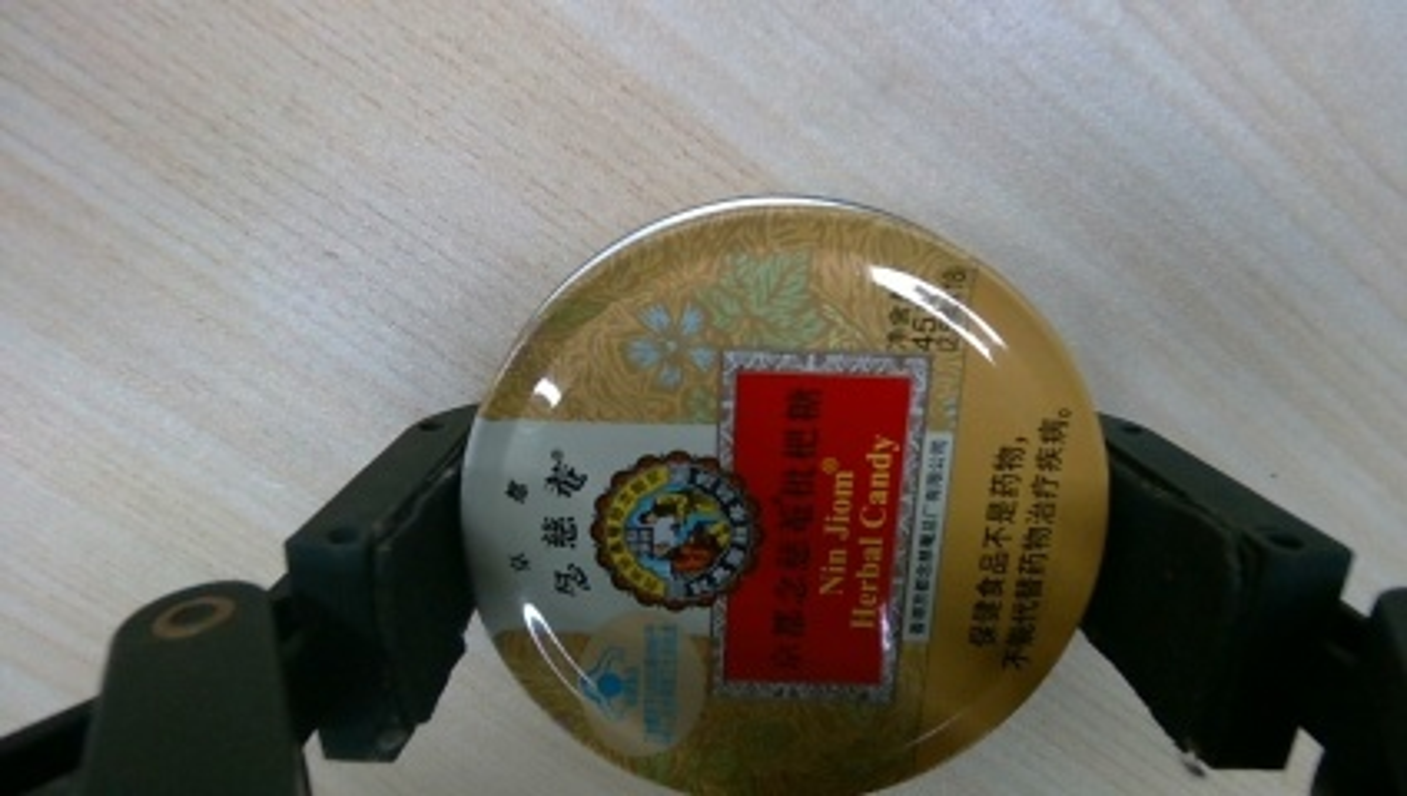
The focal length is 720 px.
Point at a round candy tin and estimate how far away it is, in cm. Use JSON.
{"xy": [788, 475], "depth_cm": 6.6}
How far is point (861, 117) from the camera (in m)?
0.089
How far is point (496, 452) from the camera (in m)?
0.067
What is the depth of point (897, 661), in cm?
7.0
